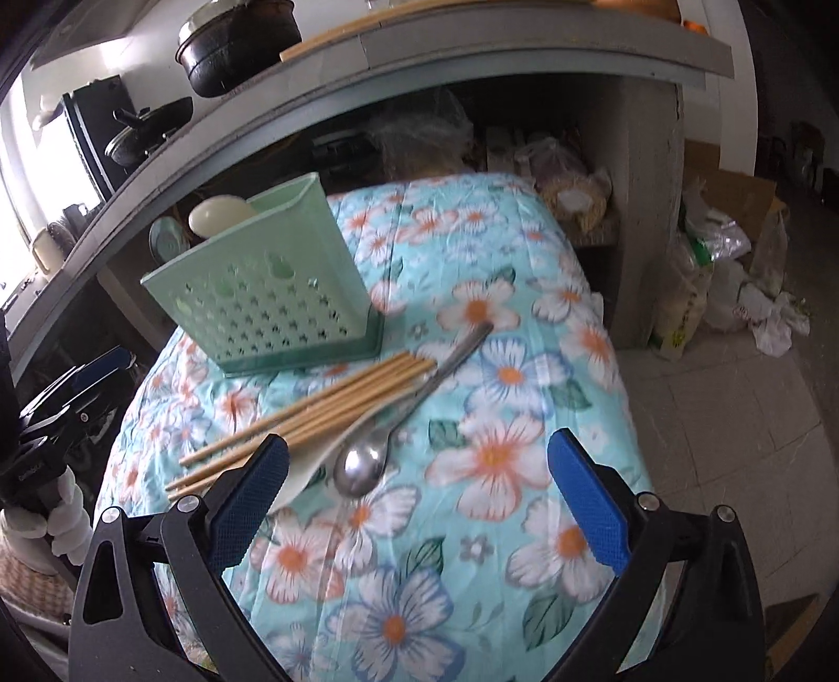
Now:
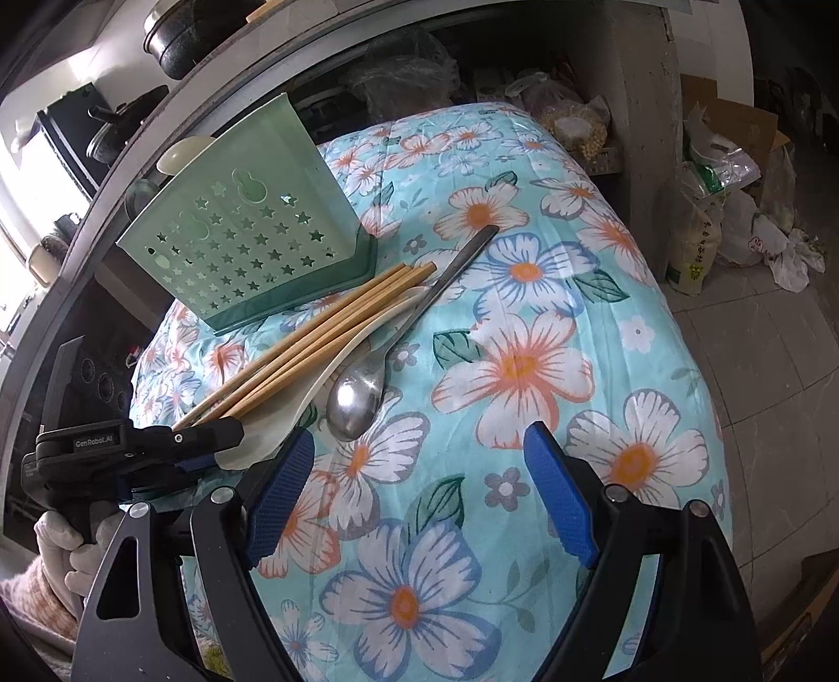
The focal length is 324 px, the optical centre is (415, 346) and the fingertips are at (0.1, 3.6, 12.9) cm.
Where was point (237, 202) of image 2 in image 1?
[266, 276]
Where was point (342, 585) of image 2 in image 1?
[345, 612]
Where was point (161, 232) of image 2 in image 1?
[187, 284]
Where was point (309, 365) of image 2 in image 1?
[321, 432]
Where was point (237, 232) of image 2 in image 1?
[261, 300]
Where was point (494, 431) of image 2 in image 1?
[471, 505]
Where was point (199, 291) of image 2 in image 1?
[216, 339]
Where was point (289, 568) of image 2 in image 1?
[299, 596]
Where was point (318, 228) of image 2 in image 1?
[336, 309]
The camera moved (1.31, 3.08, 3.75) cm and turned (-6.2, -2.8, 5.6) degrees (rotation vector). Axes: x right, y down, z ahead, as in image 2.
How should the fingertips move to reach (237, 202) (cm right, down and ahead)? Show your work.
Match in image 1: (266, 276)
Lens distortion: too large to triangulate
Depth ≈ 17.0 cm
Right of the camera ≈ -11.4 cm
Down from the camera ≈ -9.3 cm
Offset = (right, down, depth) - fingertips = (-11.4, -9.3, 17.0) - (0.1, 3.6, 12.9) = (-11.5, -12.9, 4.1) cm
If I closed now, would that point be between the fingertips? no
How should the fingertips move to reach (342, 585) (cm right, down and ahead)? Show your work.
Match in image 1: (345, 612)
Lens distortion: large, but it has little effect on this depth
Without the rotation = (345, 612) rotated by (6.2, 2.8, -5.6) degrees = (388, 561)
Disparity in x = 388 - 342 = 46 px
Pixels from centre = 388 - 415 = -27 px
Depth = (focal length × move right - pixels from centre × move ahead) / disparity = (324 × 1.31 - (-27) × 3.75) / 46 = (424.44 - (-101.25)) / 46 = 525.69 / 46 = 11.4 cm
Right of the camera ≈ -3.3 cm
Down from the camera ≈ 10.8 cm
Offset = (right, down, depth) - fingertips = (-3.3, 10.8, 11.4) - (0.1, 3.6, 12.9) = (-3.4, 7.2, -1.5) cm
If I closed now, would that point be between the fingertips? no
